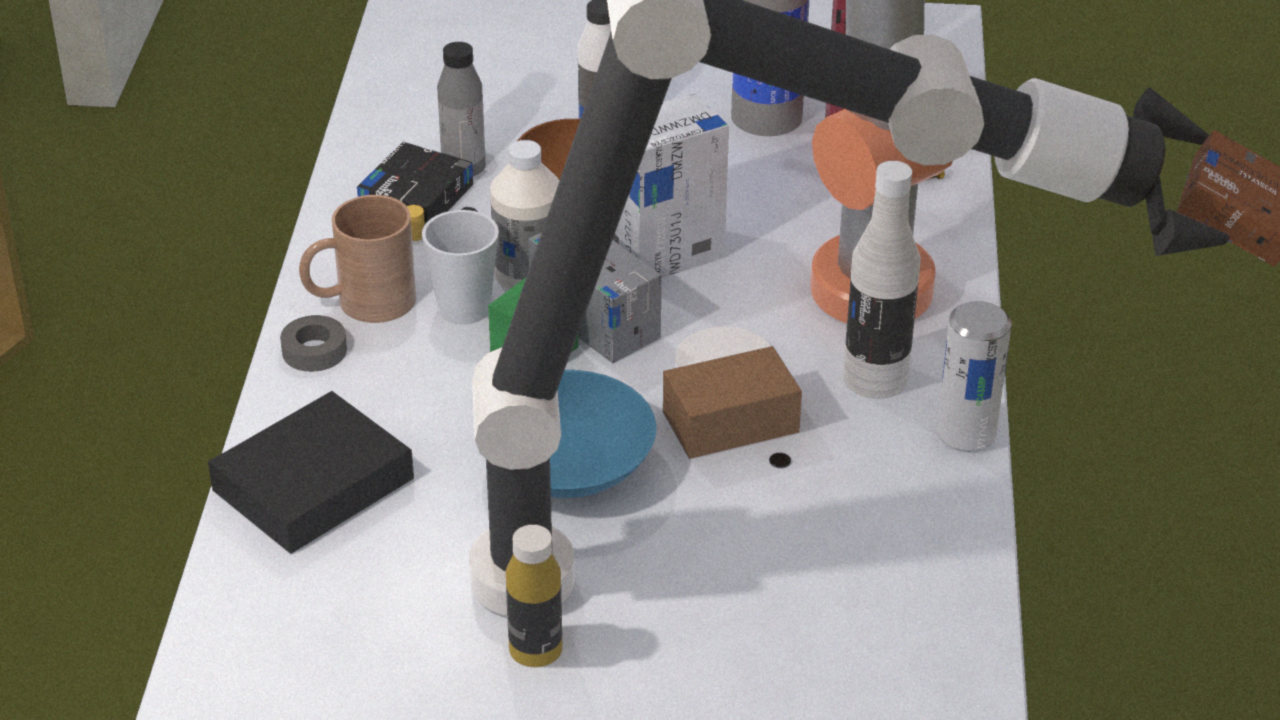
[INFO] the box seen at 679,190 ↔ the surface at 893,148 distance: 0.22 m
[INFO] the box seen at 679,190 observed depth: 2.21 m
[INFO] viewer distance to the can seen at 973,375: 2.01 m
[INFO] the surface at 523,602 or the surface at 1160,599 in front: the surface at 523,602
